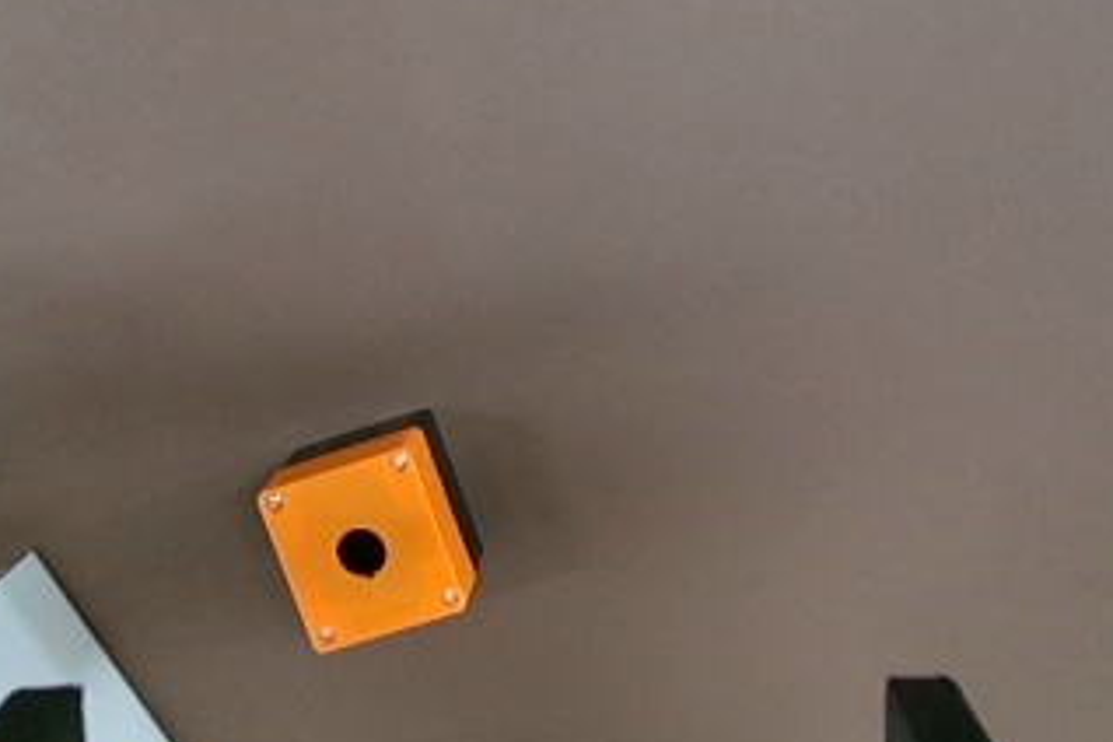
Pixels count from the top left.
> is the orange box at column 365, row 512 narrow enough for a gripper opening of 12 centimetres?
Yes.
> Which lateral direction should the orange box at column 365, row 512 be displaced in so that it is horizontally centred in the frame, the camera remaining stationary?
Right.
